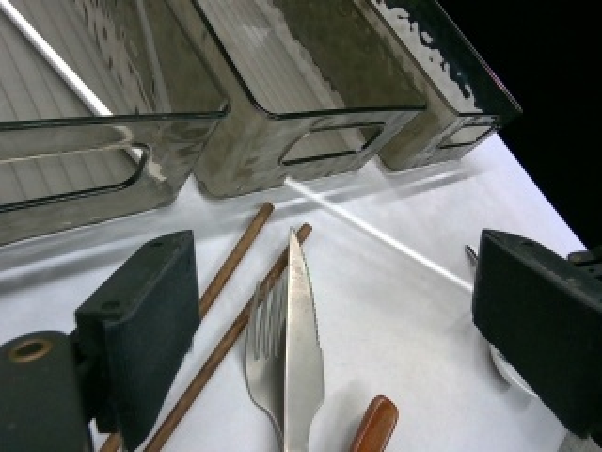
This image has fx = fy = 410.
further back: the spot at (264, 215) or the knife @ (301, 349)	The spot at (264, 215)
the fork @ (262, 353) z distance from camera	205 mm
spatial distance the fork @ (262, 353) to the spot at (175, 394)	45 mm
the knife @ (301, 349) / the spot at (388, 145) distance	205 mm
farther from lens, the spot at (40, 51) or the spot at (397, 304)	The spot at (397, 304)
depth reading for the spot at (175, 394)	181 mm
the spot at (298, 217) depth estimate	275 mm
